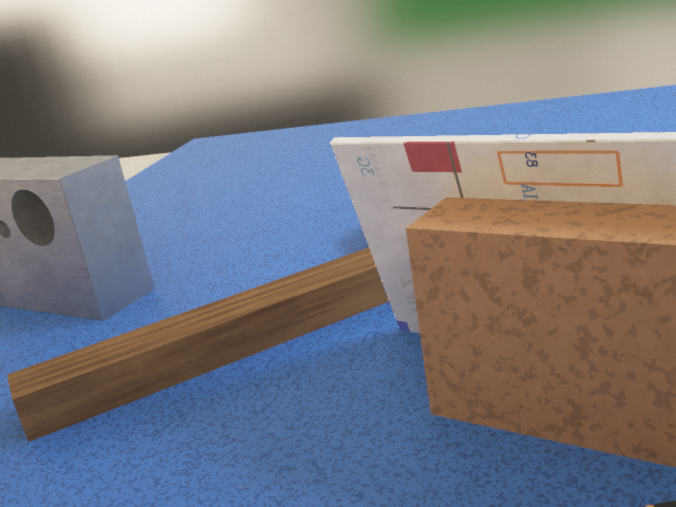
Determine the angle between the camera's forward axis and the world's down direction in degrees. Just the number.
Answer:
69
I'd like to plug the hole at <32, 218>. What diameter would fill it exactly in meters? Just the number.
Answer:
0.032
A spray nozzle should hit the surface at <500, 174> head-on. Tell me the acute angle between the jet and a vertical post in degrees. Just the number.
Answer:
73
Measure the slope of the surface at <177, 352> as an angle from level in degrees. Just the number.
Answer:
90
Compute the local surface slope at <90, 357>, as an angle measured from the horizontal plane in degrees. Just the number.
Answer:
0
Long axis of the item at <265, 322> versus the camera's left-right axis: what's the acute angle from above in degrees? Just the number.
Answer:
28
